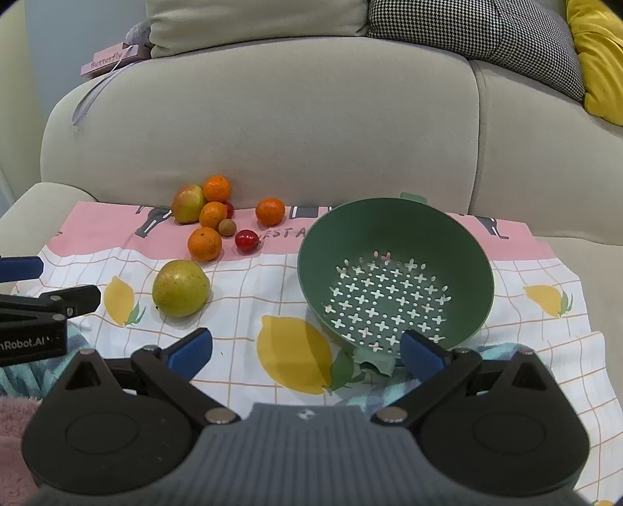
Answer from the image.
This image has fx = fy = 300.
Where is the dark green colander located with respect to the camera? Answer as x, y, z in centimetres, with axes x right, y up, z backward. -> (10.0, -0.7, -35.7)
